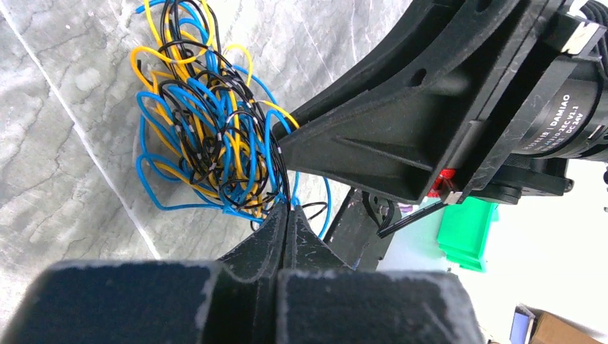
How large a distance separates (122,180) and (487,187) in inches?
11.34

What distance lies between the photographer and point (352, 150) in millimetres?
150

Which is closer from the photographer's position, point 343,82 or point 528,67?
point 528,67

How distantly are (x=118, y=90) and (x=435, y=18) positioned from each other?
5.55 inches

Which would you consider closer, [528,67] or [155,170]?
[528,67]

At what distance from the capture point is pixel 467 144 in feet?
0.455

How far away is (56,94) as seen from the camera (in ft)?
0.381

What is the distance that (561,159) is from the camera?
0.875ft

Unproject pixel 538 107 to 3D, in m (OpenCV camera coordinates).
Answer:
(0.092, -0.026, 0.120)

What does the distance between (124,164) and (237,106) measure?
5.8 centimetres

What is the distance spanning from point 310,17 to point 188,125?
137 millimetres

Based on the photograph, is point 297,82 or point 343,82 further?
point 297,82

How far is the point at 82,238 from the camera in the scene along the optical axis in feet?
0.427

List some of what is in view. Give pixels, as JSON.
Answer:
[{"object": "cables", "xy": [209, 137]}]

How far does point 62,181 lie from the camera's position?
0.400 ft

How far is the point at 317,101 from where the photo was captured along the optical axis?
15.6 cm

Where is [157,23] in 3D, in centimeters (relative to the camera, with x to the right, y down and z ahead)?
(-6.7, -6.9, 14.1)

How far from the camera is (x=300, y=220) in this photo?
11.7cm
